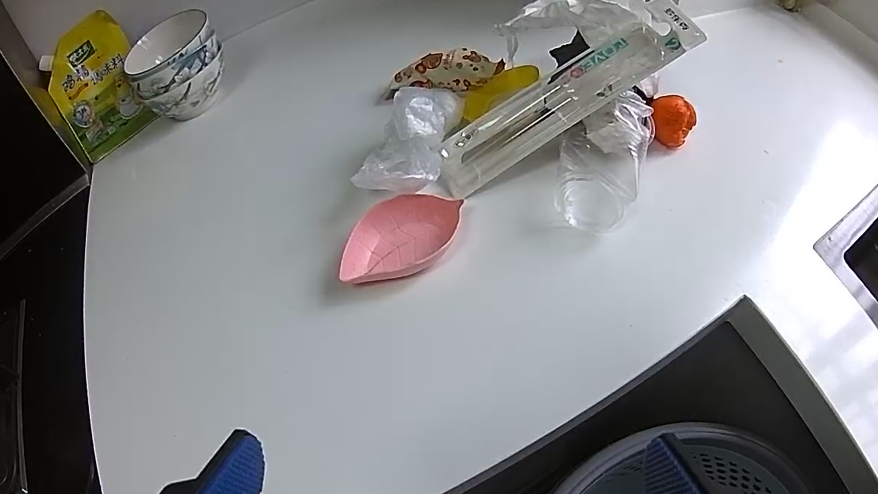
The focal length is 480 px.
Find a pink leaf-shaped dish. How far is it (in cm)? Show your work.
Position in the image: (396, 248)
Endpoints: (345, 244), (457, 230)
Size in the image = √((457 - 345)² + (244 - 230)²) = 113 px
Real size ≈ 7.9 cm
Distance = focal length × real size / size in the image = 480 × 7.9 / 113 = 33.6 cm
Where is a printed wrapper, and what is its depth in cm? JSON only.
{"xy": [446, 66], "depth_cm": 39.0}
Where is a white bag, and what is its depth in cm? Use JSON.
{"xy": [578, 8], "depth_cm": 29.3}
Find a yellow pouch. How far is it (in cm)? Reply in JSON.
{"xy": [86, 90], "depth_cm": 41.3}
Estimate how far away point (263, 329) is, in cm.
31.7
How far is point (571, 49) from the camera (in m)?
0.361
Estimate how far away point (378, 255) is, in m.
0.336
